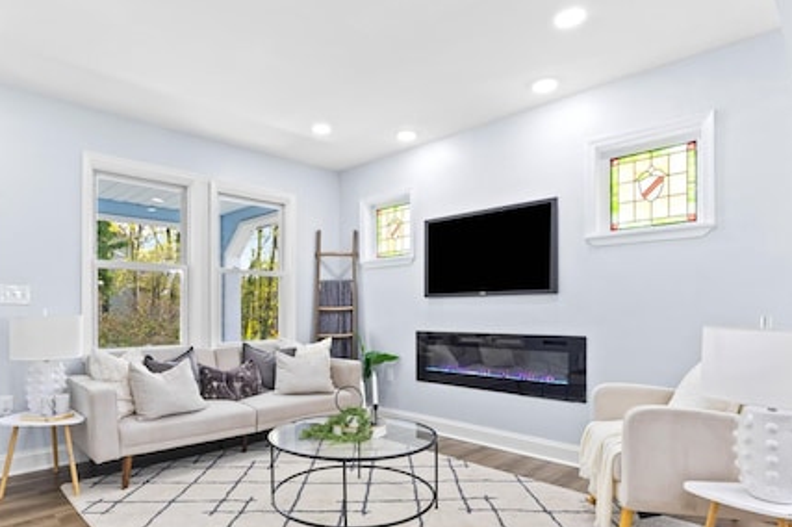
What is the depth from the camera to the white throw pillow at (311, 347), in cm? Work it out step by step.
Edge pixels: (296, 347), (331, 347)
Real size parallel to the image plane ≈ 29.7 cm
Apparent size = 331 - 296 = 35 px
Focal length ≈ 520 px
Distance = focal length · real size / apparent size = 520 · 29.7 / 35 = 441.3 cm
